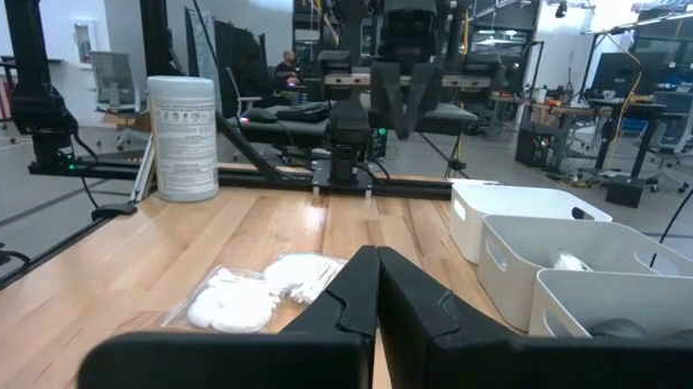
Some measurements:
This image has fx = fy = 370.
Depth reading at the surface at <283, 17> (cm)? A rough figure will do. Leave out the unit. 407
Depth estimate for the surface at <96, 16>, please. I need it in cm. A rough figure will do. Leave out the unit. 388
Compare the depth of the surface at <347, 232> and the surface at <524, 20>; which is closer to the camera? surface at <347, 232>
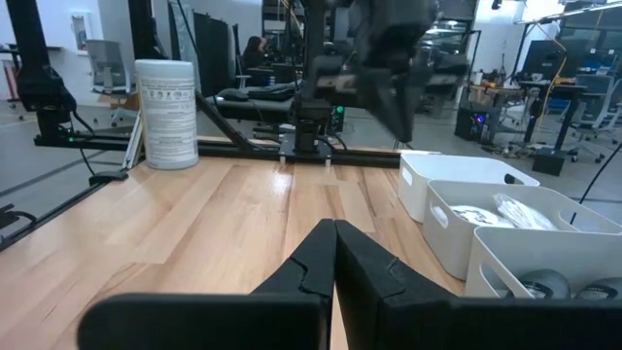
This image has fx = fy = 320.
Depth reading at the surface at <593, 52> (cm)? A rough figure will do. Leave out the unit. 373
Depth estimate for the surface at <553, 104>, please. I need it in cm. A rough figure will do. Leave out the unit. 352
Compare the depth of the surface at <445, 258> and the surface at <90, 51>; which is closer to the camera? surface at <445, 258>
